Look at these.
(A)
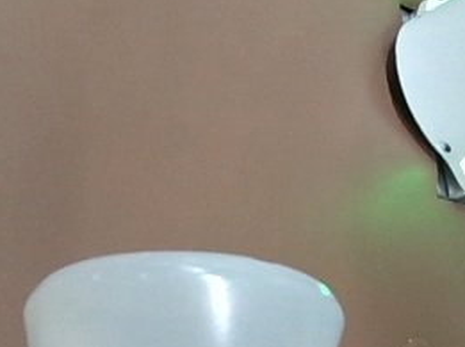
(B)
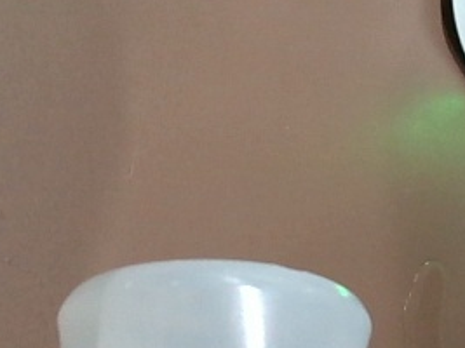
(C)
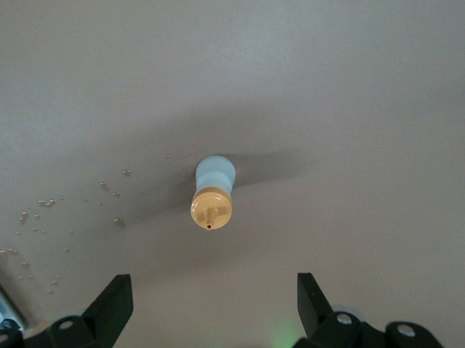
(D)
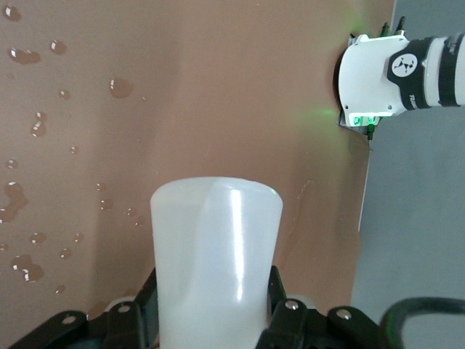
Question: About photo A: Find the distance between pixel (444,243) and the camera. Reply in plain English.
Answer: I'd say 54.3 cm.

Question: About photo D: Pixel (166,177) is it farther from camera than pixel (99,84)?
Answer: Yes.

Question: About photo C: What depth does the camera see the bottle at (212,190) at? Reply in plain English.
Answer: Somewhere near 36.2 cm.

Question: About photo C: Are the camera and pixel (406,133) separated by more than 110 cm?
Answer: No.

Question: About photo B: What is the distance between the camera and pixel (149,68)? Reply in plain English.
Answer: It's roughly 36.3 cm from the lens.

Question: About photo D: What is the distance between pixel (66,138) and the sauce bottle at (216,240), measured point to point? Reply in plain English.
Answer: ~19.6 cm

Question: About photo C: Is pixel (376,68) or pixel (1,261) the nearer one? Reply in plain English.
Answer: The nearer one is pixel (376,68).

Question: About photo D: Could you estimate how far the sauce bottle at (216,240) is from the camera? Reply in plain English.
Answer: About 12.3 cm.

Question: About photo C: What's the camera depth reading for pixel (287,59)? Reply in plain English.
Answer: Pixel (287,59) sits about 45.4 cm away.

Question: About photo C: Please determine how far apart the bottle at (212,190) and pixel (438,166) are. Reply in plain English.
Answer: Looks like 43.3 cm.

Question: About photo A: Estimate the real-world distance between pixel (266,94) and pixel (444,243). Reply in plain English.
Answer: Somewhere around 19.5 cm.

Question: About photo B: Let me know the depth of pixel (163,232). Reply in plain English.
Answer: The depth is 34.6 cm.

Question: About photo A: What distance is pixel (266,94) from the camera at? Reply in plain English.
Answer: The depth is 46.8 cm.

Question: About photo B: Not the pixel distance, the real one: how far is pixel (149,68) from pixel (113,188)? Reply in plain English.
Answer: approx 7.0 cm

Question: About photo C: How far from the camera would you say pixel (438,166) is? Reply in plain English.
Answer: Maybe 51.4 cm.

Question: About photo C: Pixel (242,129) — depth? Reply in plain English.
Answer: Somewhere near 48.9 cm.

